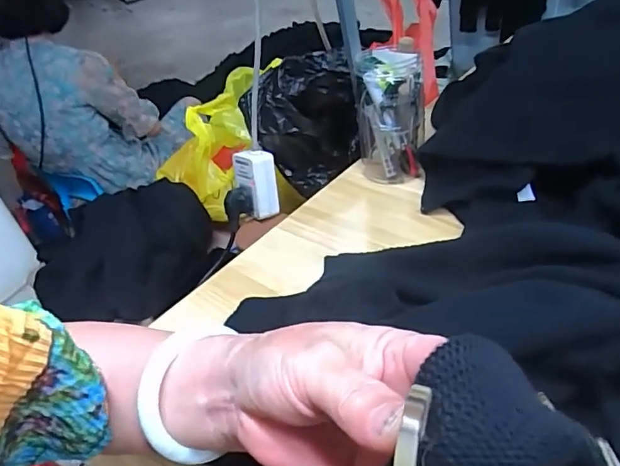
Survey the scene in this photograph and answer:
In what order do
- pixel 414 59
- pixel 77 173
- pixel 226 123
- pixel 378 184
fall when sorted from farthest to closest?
pixel 77 173 → pixel 226 123 → pixel 378 184 → pixel 414 59

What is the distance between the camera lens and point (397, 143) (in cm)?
61.4

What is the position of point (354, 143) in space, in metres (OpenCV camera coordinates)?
(0.063, -0.125, 0.692)

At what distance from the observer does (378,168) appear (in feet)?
2.240

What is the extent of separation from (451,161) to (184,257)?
0.442 metres

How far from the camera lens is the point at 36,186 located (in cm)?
182.6

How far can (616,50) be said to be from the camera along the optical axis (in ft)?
1.563

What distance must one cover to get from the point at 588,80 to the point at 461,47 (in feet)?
6.724

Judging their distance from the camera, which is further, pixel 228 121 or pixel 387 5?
pixel 387 5

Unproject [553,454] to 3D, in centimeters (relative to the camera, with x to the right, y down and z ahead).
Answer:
(6.0, 5.5, 12.2)

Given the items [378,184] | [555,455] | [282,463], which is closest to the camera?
[555,455]

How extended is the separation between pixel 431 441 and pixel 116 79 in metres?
1.437

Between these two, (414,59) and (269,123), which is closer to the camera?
(414,59)

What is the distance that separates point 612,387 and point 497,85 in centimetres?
34.9

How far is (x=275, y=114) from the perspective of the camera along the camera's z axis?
0.641 meters

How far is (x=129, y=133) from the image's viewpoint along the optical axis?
4.926ft

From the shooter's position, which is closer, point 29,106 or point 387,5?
point 387,5

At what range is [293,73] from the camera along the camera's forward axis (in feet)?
2.115

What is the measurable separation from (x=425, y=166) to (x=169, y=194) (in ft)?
1.575

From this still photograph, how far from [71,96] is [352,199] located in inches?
40.06

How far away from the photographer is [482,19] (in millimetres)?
2103

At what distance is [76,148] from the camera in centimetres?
141.0

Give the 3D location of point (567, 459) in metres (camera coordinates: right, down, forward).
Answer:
(0.064, 0.056, 0.124)
